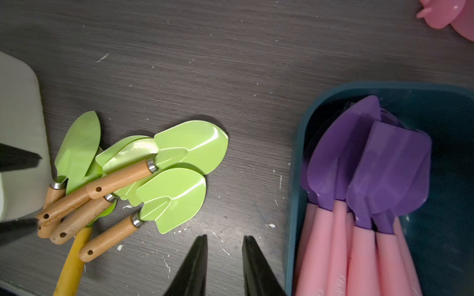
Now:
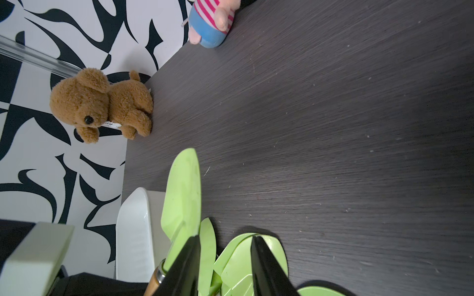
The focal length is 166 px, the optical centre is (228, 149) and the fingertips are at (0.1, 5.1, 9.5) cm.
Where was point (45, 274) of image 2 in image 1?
out of view
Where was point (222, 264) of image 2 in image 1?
[107, 157]
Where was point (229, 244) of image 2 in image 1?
[118, 142]
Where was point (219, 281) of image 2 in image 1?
[99, 172]
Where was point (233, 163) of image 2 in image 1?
[141, 62]
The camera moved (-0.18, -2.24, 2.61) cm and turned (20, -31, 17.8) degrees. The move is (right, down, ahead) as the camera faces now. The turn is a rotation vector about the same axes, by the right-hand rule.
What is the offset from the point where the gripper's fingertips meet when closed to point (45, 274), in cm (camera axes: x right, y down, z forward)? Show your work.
Match in image 1: out of view, so can't triangulate
Depth ~ 8.7 cm
Right of the camera ~ -9.6 cm
Down from the camera ~ 6.2 cm
From the fingertips = (right, down, depth) - fingertips = (-9.6, 6.2, 8.7) - (0.1, 5.1, 9.5) = (-9.7, 1.1, -0.8) cm
Between the fingers? no
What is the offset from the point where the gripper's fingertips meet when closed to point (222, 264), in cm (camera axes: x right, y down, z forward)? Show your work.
Match in image 1: (107, 157)
Lens distortion: small, but non-square pixels can throw off triangulation
Depth ~ 23.9 cm
Right of the camera ~ -0.8 cm
Down from the camera ~ 15.5 cm
From the fingertips = (right, down, depth) - fingertips = (-0.8, 15.5, 23.9) - (0.1, 5.1, 9.5) = (-0.9, 10.4, 14.4) cm
Between the fingers? no
